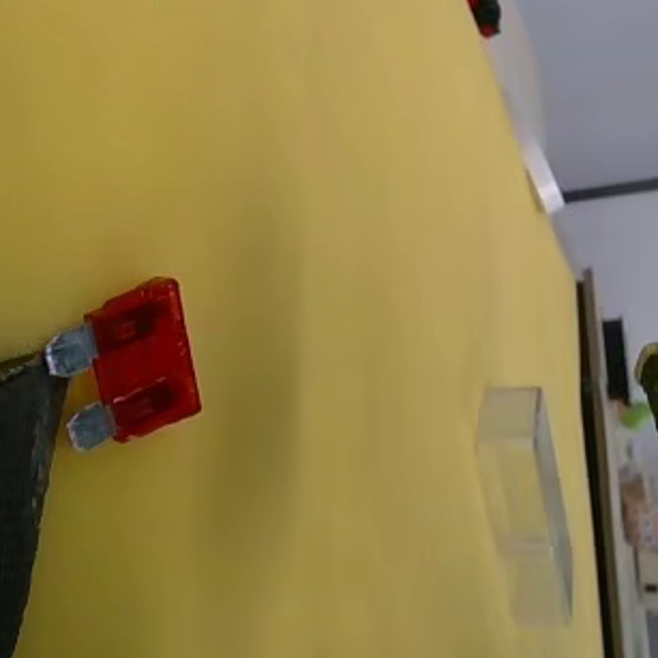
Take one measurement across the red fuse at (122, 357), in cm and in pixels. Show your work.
Real span ≈ 1.7 cm
Opposite edges: (105, 304), (147, 434)
Span in the image = sqrt((147 - 105)^2 + (434 - 304)^2) = 137 px
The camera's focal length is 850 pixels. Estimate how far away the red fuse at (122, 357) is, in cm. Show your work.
Depth = focal length * real span / span in the image = 850 * 1.7 / 137 = 10.5 cm
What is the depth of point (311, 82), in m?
0.195
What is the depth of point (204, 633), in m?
0.122
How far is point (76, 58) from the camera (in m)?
0.112
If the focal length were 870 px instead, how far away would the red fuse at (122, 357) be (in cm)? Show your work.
Depth = focal length * real span / span in the image = 870 * 1.7 / 137 = 10.8 cm
